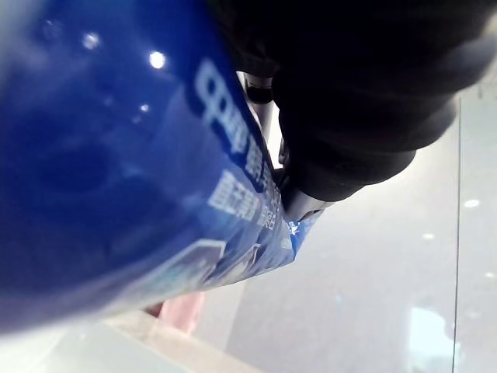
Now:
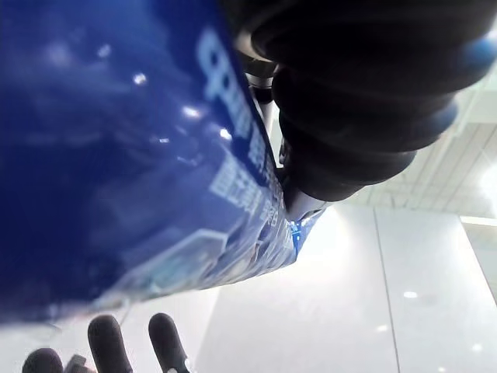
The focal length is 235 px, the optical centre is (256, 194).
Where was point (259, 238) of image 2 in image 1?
on the gripper
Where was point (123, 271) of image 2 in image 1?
on the gripper
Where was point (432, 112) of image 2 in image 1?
on the gripper
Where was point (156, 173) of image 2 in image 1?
moved
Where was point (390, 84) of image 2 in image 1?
on the gripper
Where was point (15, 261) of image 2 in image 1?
on the gripper
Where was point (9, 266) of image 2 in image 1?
on the gripper
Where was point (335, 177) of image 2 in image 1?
on the gripper
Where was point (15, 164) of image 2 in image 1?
on the gripper
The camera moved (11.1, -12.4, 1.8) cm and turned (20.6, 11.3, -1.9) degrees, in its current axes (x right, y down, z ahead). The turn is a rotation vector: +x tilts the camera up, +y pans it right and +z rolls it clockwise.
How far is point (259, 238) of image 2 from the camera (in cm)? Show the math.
Same point in image 1: it moves with the camera, so can't triangulate
Depth ≈ 8.7 cm
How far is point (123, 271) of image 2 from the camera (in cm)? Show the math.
Same point in image 1: it moves with the camera, so can't triangulate
Depth ≈ 4.9 cm
